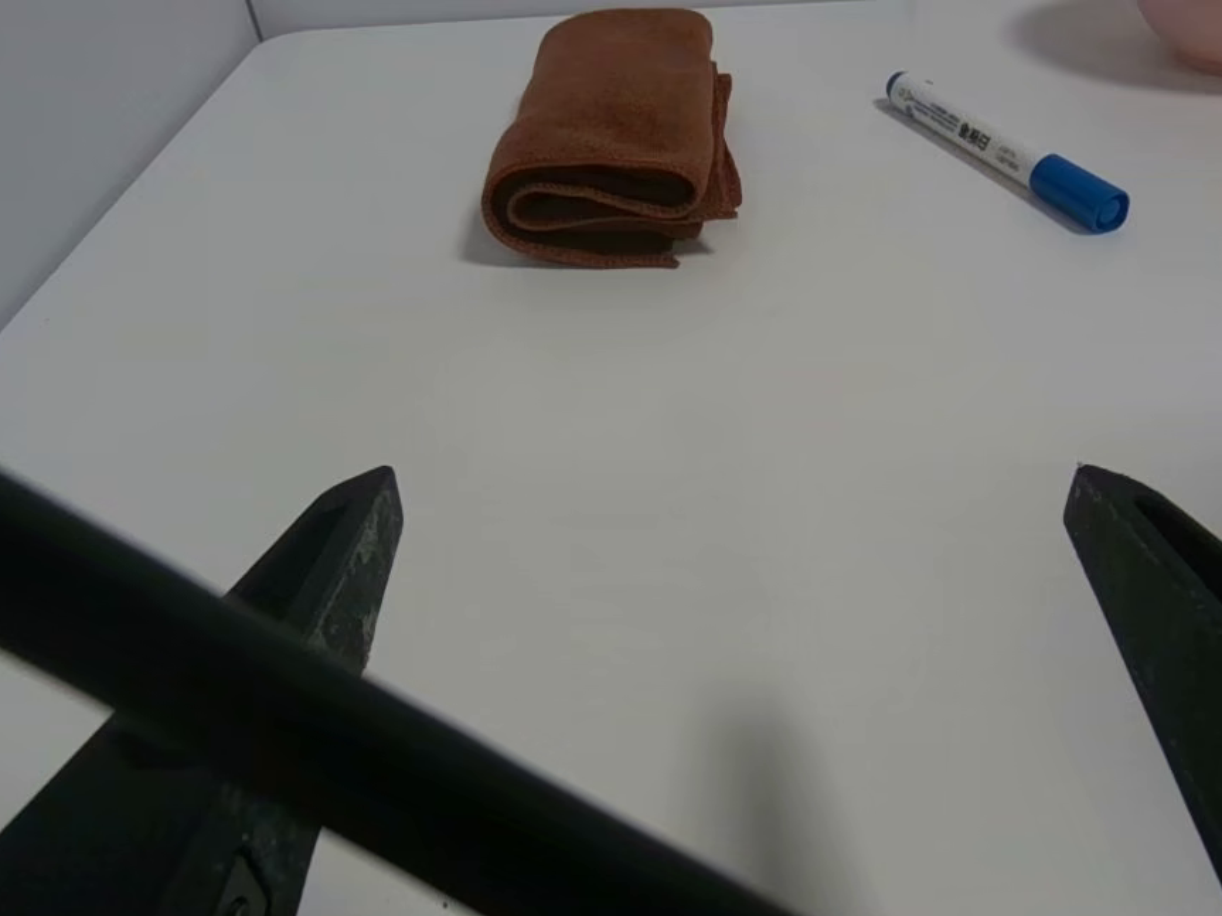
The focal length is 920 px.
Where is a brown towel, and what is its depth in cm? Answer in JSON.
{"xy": [613, 172], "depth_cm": 32.7}
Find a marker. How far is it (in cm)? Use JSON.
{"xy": [1048, 174], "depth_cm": 35.0}
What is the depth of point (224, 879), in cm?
6.8
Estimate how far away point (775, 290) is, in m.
0.324
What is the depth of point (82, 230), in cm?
39.3
